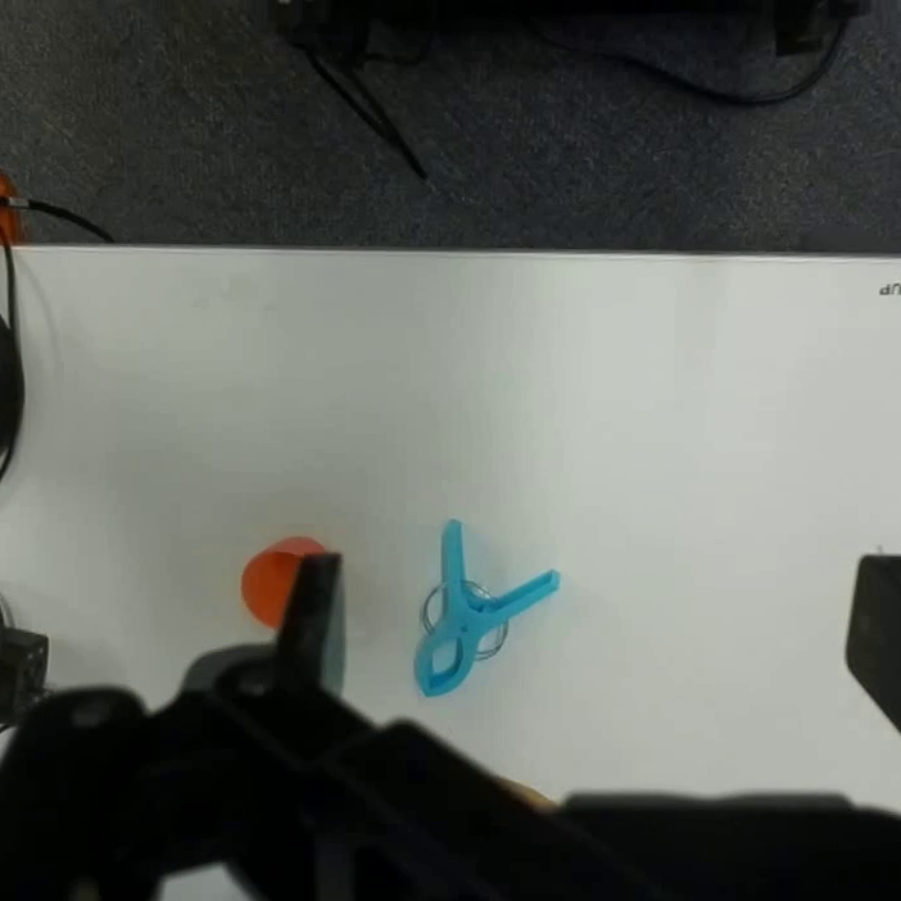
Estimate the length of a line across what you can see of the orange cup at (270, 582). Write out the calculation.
True size ≈ 6.0 cm
Endpoints: (252, 614), (297, 537)
Apparent size = √((297 − 252)² + (614 − 537)²) = 89 px
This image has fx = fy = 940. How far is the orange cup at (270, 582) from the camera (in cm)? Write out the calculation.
Distance = focal length × true size ÷ apparent size = 940 × 6.0 ÷ 89 = 63.4 cm
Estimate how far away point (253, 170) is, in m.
1.31
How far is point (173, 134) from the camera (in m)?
1.31
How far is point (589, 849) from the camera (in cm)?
7.9
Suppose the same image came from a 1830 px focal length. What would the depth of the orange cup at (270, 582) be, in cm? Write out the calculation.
Distance = focal length × true size ÷ apparent size = 1830 × 6.0 ÷ 89 = 123.4 cm
